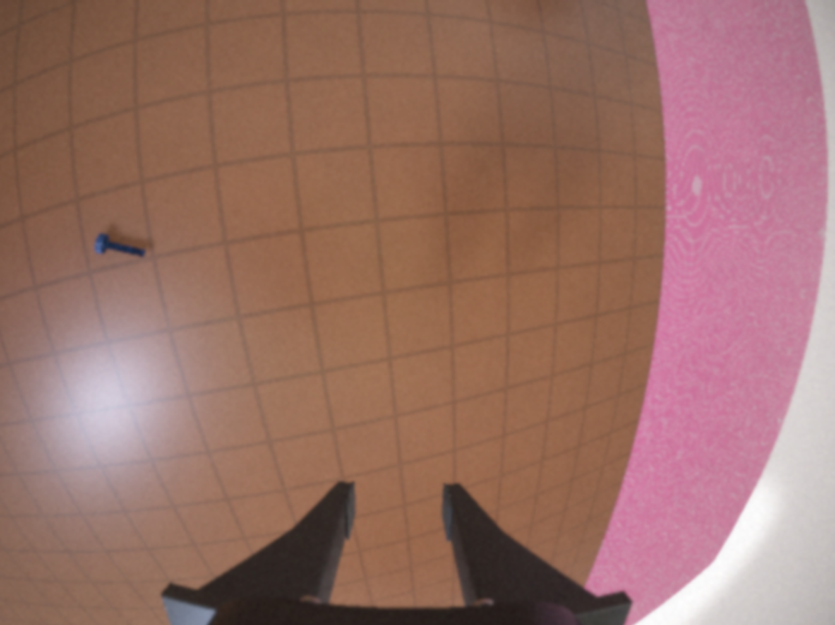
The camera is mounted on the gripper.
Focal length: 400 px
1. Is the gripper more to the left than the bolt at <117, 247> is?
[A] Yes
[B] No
B
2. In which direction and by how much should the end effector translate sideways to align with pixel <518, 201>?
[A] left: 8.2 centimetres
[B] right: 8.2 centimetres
B
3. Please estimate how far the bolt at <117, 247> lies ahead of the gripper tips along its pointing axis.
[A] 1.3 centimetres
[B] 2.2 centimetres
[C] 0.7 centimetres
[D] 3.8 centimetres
D
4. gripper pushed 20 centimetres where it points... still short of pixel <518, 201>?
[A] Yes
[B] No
B
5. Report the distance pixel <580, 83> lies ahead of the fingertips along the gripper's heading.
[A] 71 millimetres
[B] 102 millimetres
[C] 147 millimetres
B
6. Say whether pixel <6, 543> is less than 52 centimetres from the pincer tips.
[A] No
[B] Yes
B
